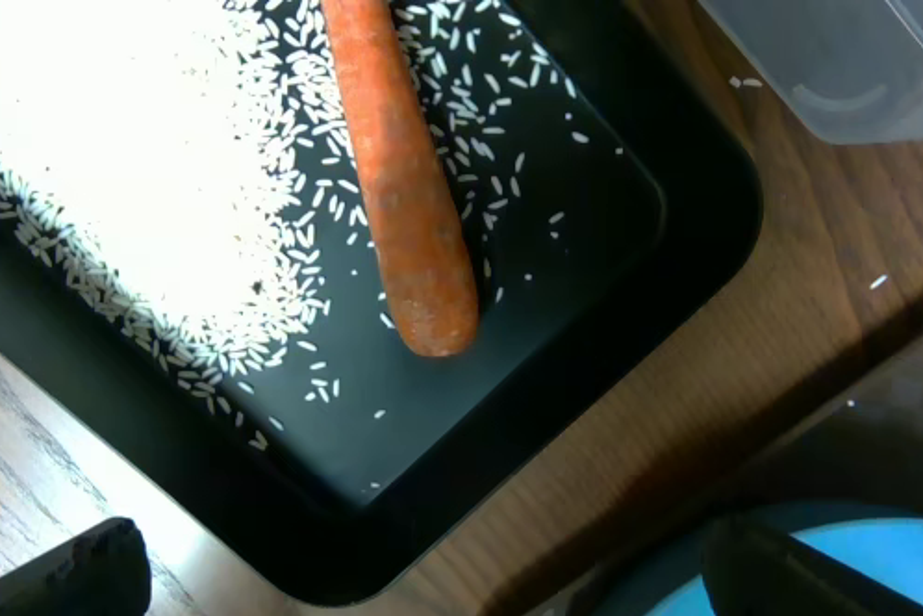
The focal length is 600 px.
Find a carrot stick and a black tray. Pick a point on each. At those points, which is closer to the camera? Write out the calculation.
Carrot stick: pixel (414, 223), depth ≈ 17.9 cm
Black tray: pixel (278, 503), depth ≈ 21.2 cm
Compare the depths: 17.9 < 21.2
Answer: carrot stick
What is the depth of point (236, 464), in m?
0.208
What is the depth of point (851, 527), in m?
0.176
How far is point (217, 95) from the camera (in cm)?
19.0
